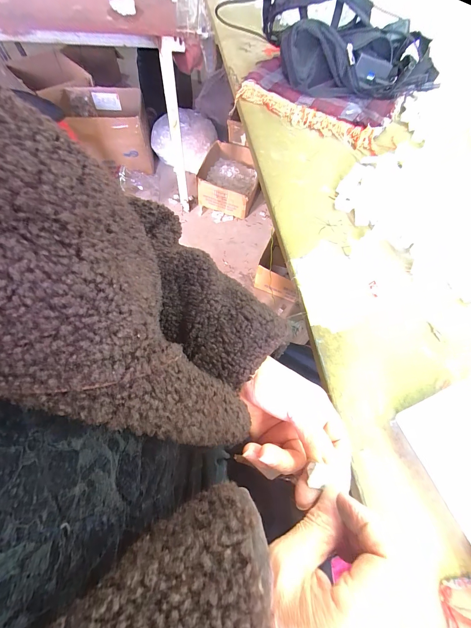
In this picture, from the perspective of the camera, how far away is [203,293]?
229 millimetres

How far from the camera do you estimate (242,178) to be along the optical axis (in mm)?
1347

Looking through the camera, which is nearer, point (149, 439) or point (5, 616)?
point (5, 616)

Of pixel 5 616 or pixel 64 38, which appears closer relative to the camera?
pixel 5 616

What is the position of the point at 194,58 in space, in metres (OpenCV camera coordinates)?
(-0.128, -0.808, 0.790)

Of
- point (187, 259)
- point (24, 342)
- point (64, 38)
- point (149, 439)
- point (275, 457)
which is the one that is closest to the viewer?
point (24, 342)

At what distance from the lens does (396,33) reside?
0.436 meters

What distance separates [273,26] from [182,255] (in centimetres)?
60.4

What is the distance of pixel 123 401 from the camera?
0.121 meters

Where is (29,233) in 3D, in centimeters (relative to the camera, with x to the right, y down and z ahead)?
(-7.6, -3.0, 9.7)

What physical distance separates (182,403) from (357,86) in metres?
0.647

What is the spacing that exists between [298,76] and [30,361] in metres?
0.611

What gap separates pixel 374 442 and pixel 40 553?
25.5cm

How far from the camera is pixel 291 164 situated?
1.353ft

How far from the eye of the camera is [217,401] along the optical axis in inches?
6.70

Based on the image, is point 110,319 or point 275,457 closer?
point 110,319

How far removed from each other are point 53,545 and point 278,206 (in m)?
0.388

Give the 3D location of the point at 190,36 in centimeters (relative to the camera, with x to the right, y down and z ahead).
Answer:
(-12.8, -79.9, 71.8)

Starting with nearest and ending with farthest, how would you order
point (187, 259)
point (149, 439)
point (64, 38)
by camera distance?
1. point (149, 439)
2. point (187, 259)
3. point (64, 38)

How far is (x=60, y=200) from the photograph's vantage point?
0.111 meters

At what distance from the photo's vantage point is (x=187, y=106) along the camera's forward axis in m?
1.387

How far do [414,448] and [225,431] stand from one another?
7.75 inches

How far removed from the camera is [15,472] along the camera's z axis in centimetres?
11.0
